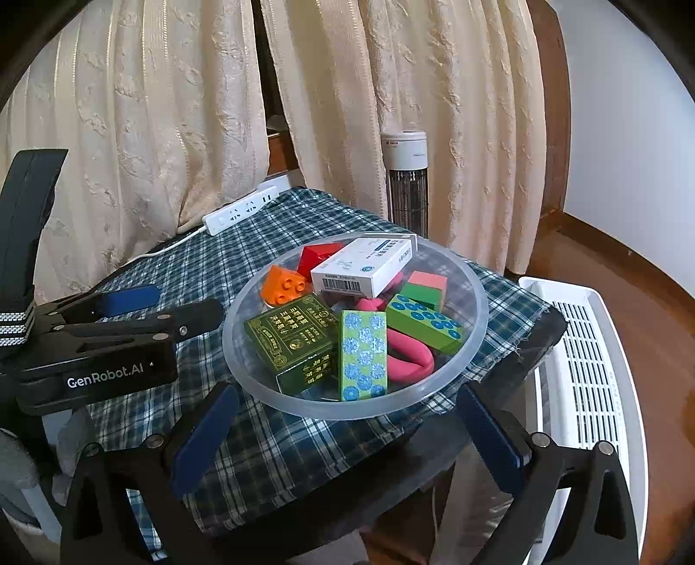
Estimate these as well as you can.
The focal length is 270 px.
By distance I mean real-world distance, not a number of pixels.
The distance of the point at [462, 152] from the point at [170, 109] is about 33 inches.
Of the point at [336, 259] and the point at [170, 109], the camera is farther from the point at [170, 109].
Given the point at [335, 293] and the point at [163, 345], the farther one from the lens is the point at [335, 293].
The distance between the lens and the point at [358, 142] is 21 inches.
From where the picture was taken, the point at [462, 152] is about 28 inches away.
